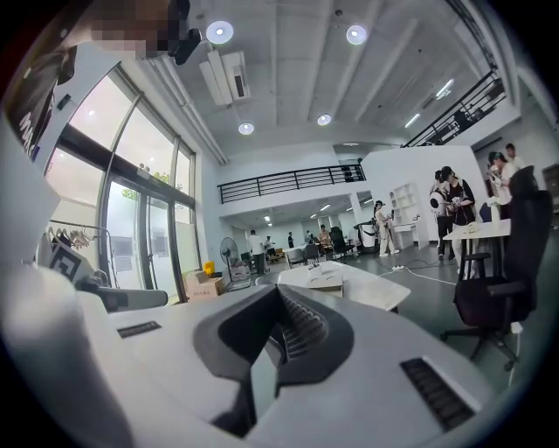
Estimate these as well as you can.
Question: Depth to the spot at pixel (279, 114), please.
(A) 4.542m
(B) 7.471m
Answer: (A) 4.542m

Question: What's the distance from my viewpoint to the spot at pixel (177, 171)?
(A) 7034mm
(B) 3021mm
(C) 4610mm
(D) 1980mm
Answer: (B) 3021mm

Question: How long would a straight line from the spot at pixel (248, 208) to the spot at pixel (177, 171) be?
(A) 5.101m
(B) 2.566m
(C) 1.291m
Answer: (B) 2.566m

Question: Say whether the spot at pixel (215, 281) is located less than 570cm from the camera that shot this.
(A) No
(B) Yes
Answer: (B) Yes

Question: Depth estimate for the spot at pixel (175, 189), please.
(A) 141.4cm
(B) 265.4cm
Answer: (B) 265.4cm

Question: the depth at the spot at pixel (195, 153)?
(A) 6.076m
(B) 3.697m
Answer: (B) 3.697m

